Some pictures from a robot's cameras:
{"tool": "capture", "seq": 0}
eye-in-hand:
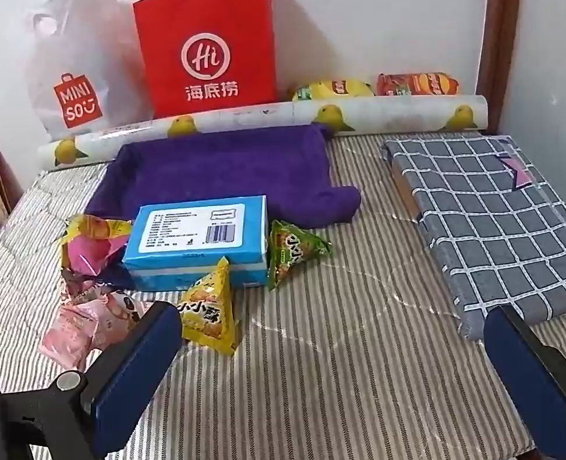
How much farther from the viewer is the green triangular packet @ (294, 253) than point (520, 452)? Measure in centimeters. around 15.7 cm
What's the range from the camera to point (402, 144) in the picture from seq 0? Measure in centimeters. around 50.6 cm
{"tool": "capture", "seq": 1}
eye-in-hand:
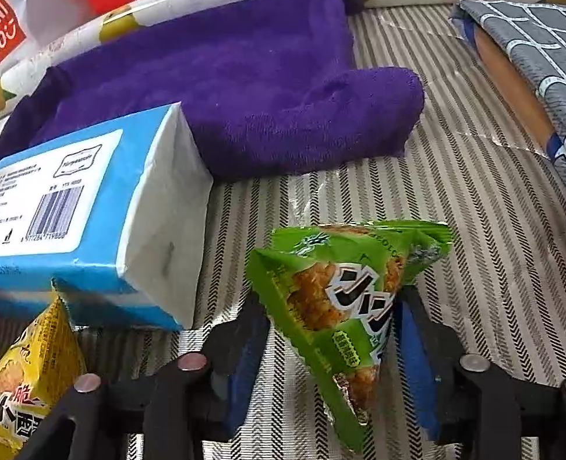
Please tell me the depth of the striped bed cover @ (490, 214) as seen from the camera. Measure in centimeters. around 14.8 cm
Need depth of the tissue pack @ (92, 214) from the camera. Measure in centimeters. around 12.2 cm
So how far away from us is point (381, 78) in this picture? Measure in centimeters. around 15.2 cm
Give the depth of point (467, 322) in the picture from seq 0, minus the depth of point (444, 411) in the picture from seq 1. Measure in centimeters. 23.4 cm
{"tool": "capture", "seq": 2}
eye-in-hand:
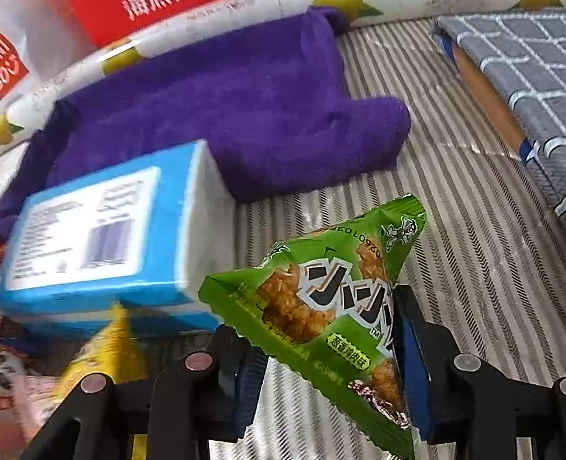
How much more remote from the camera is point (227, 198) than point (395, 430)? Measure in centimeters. around 13.1 cm
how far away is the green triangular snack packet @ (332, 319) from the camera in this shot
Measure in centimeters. around 8.9 cm
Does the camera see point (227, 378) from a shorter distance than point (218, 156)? yes
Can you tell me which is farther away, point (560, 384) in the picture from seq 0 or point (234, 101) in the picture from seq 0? point (234, 101) in the picture from seq 0
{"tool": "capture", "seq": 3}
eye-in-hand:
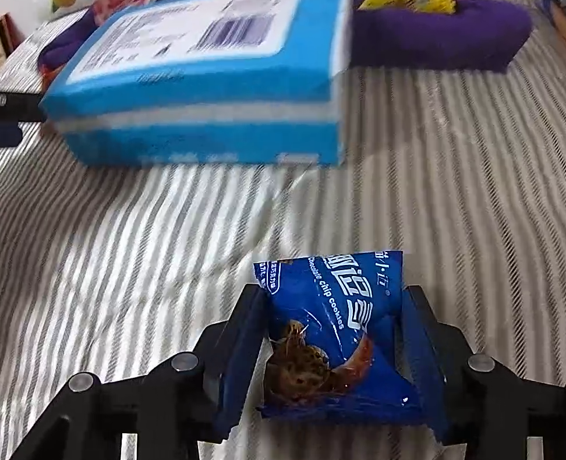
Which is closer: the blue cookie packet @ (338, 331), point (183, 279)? the blue cookie packet @ (338, 331)
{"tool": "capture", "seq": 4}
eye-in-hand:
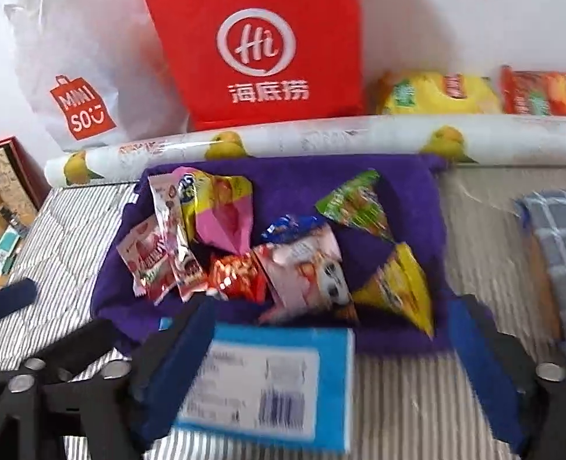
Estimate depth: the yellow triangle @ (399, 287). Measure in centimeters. around 25.7 cm
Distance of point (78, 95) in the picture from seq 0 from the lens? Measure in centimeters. around 54.8 cm
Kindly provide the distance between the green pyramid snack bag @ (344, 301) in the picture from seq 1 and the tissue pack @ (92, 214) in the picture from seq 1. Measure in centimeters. around 9.6 cm
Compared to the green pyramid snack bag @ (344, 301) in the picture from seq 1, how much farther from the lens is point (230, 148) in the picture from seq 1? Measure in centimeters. around 7.9 cm
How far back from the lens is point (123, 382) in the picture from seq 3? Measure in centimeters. around 7.8 cm
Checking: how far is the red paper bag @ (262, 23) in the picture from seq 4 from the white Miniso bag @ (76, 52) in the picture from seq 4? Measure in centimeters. around 22.9 cm
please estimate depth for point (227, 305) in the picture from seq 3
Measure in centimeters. around 13.6 cm
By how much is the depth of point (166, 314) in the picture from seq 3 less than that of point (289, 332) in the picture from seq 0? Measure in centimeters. 20.4 cm
